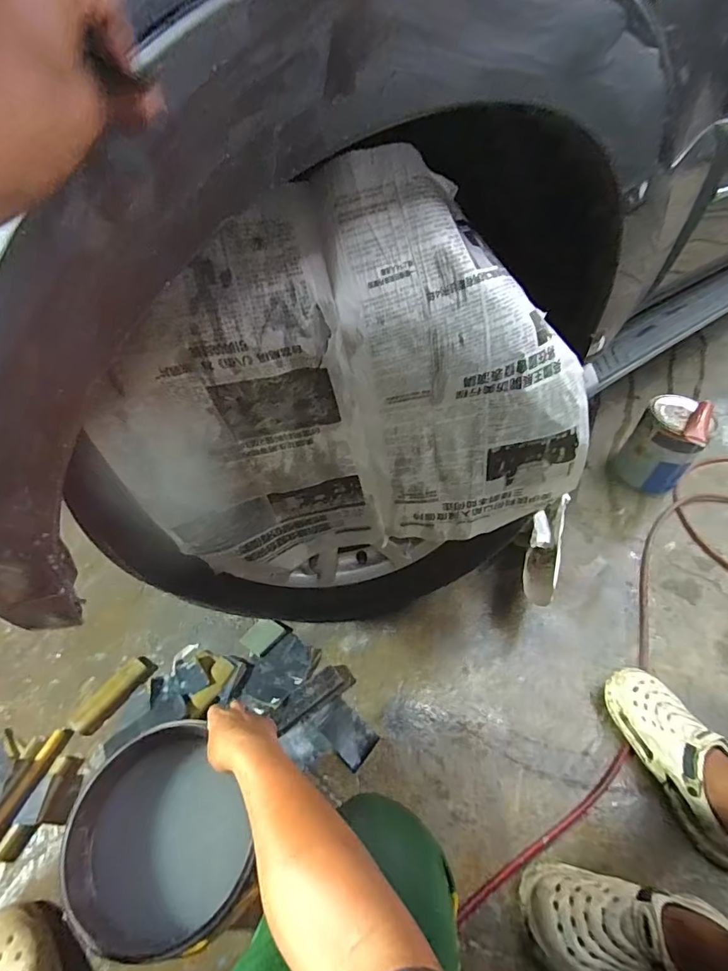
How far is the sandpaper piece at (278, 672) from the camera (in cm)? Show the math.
Endpoints: (243, 705), (308, 644)
True size: about 17.4 cm
Size in the image = sqrt((308 - 243)^2 + (705 - 644)^2) = 89 px
Focal length: about 470 px
Distance from the camera = focal length * true size / size in the image = 470 * 17.4 / 89 = 91.9 cm
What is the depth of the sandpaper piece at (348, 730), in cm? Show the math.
Endpoints: (324, 712), (368, 757)
True size: about 11.4 cm
Size in the image = sqrt((368 - 324)^2 + (757 - 712)^2) = 63 px
Distance from the camera = focal length * true size / size in the image = 470 * 11.4 / 63 = 85.0 cm
